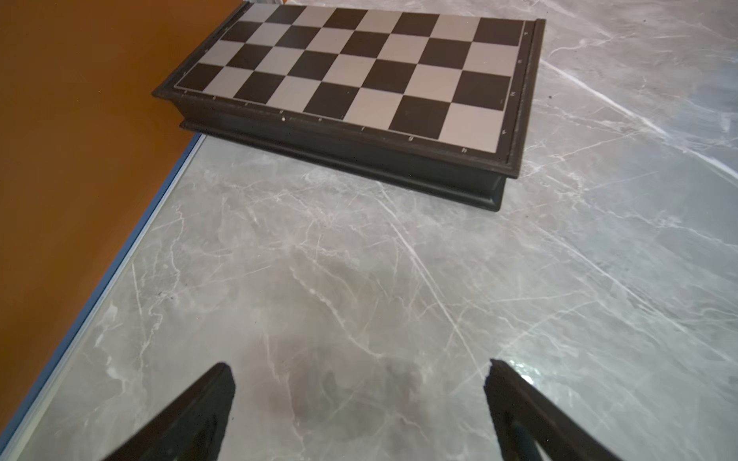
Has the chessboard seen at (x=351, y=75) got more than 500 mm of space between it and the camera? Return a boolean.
false
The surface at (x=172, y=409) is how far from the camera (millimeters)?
Close to 70 mm.
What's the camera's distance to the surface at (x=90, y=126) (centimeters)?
20.1 cm or so.
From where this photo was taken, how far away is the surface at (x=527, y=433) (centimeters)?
Approximately 7.8 cm.
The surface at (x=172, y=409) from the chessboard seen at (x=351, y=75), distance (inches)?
Looks like 8.8 in.
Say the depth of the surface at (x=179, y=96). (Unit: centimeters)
Its depth is about 23.3 cm.
